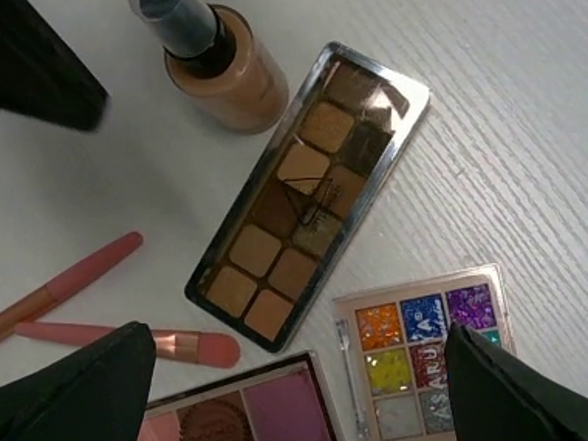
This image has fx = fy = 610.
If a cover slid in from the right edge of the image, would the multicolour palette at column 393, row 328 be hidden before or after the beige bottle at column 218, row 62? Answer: before
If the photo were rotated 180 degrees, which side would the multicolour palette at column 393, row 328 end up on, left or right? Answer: left
